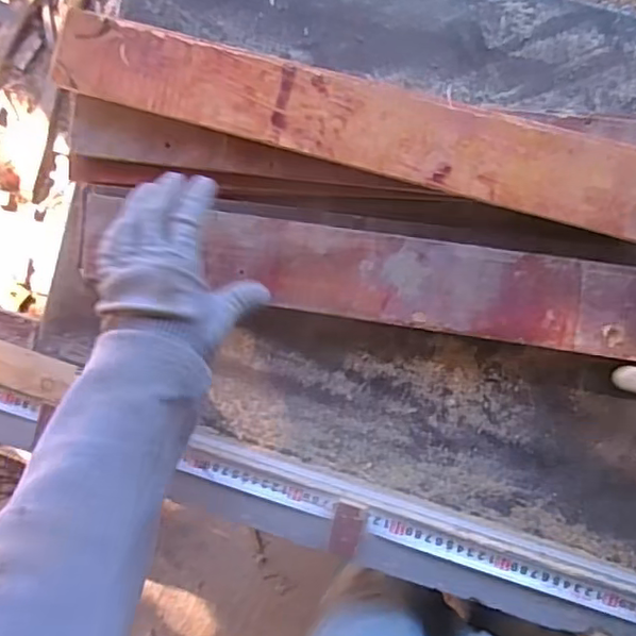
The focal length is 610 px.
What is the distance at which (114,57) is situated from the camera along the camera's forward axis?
590mm

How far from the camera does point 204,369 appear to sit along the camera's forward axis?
0.472 metres

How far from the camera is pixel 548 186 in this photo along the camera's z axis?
0.515m

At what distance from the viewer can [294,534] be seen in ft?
1.861

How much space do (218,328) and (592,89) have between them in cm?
41.3

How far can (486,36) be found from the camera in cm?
58.2

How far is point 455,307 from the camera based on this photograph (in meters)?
0.555

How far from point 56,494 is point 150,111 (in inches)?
14.07

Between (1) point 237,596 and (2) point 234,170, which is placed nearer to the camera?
(2) point 234,170

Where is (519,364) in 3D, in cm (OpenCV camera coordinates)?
(20.0, 4.6, 58.8)

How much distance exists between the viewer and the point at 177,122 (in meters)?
0.590

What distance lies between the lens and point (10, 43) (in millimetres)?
1381

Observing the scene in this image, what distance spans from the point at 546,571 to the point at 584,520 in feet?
0.268

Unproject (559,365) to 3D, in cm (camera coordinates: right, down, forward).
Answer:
(23.9, 4.7, 58.2)

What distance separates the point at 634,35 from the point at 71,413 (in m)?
0.581

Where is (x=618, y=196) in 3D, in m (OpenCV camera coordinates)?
(0.257, -0.103, 0.504)

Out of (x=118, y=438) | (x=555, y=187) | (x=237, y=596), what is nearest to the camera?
(x=118, y=438)

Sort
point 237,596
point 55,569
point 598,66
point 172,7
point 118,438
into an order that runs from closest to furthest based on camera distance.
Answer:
point 55,569
point 118,438
point 598,66
point 172,7
point 237,596

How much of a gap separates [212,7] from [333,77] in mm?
176

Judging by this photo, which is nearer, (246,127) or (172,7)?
(246,127)

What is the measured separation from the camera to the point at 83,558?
357 mm

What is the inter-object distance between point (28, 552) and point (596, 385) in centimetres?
48.8

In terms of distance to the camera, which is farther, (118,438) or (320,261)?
(320,261)
